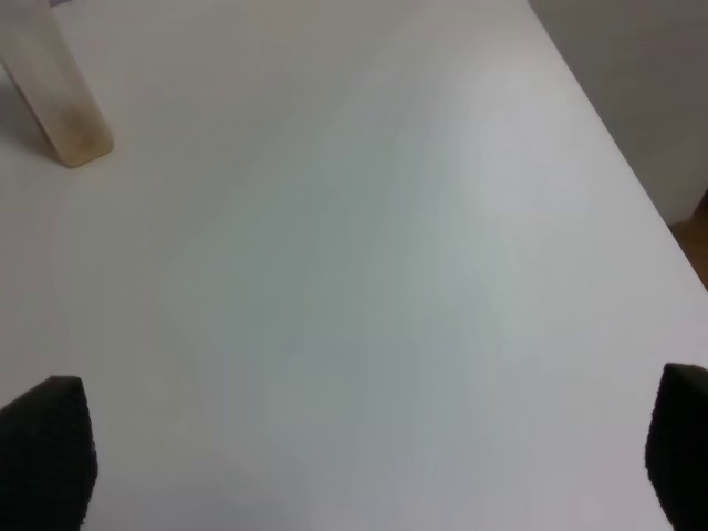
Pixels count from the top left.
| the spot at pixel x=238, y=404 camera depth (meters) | 0.349 |
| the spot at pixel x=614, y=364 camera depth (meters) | 0.362 |
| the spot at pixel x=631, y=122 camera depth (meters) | 1.061 |
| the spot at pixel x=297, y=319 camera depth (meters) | 0.384 |
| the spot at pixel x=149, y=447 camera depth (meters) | 0.335 |
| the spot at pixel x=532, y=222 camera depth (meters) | 0.431 |
